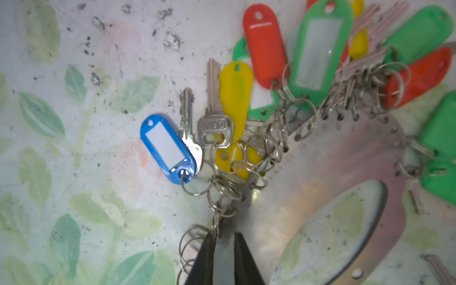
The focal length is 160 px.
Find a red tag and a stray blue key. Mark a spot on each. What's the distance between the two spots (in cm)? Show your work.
Red tag: at (262, 31), depth ≈ 9.6 cm
Stray blue key: at (168, 149), depth ≈ 10.7 cm
Difference across the image ≈ 9.0 cm
Depth difference = 10.7 - 9.6 = 1.1 cm
Distance = √(difference across the image² + depth difference²) = √(9.0² + 1.1²) = 9.1 cm
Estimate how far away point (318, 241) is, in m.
0.117
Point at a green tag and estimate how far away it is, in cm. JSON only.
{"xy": [325, 28], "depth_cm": 7.8}
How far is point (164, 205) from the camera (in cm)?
11.5
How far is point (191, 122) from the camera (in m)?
0.108
